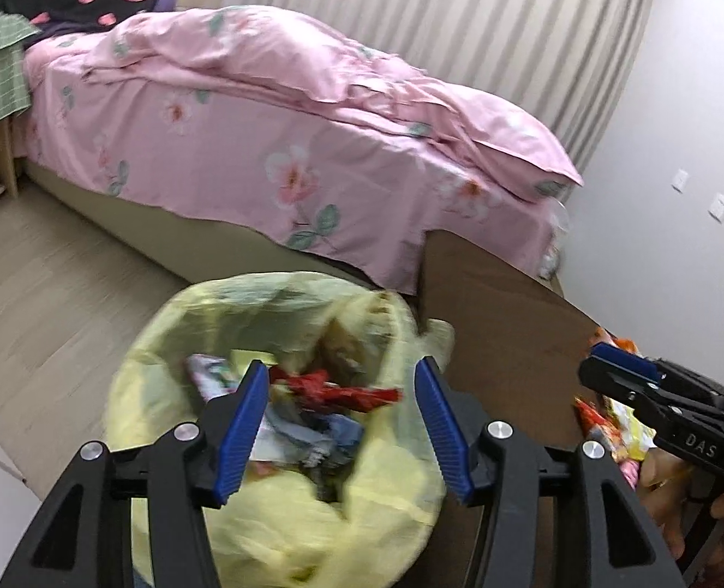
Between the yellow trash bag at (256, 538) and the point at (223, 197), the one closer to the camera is the yellow trash bag at (256, 538).
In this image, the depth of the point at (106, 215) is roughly 0.77 m.
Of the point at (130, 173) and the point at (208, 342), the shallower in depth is the point at (208, 342).
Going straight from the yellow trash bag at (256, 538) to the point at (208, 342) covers 0.16 m.
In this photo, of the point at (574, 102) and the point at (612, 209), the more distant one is the point at (574, 102).
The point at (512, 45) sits 1.54 m from the camera.
